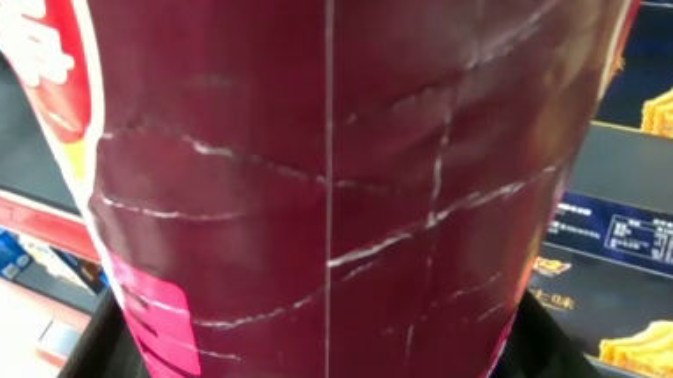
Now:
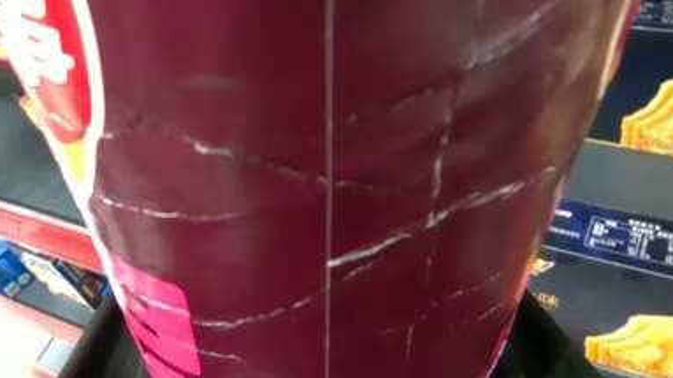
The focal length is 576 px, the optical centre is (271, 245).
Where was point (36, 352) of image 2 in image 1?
[36, 333]
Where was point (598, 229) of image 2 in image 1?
[620, 229]
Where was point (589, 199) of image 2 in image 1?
[609, 195]
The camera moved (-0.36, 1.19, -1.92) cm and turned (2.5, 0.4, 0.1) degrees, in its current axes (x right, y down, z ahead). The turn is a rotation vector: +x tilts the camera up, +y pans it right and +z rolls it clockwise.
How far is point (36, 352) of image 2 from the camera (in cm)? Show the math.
Same point in image 1: (36, 333)
Lens distortion: small
With the camera's turn undone = (36, 333) rotated by (-2.5, -0.4, -0.1) degrees = (30, 360)
Parallax in y = 360 - 352 = 8 px, too small to triangulate
Estimated depth ≈ 146.9 cm
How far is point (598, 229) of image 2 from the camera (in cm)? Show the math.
Same point in image 1: (620, 229)
Lens distortion: small
With the camera's turn undone = (620, 229) rotated by (-2.5, -0.4, -0.1) degrees = (614, 254)
Parallax in y = 254 - 229 = 25 px
Pixels from centre = 254 - 245 = 9 px
Depth = (focal length · move down - pixels from centre · move ahead) / parallax = (576 · 1.19 - 9 · (-1.92)) / 25 = (685.44 - (-17.28)) / 25 = 702.72 / 25 = 28.1 cm
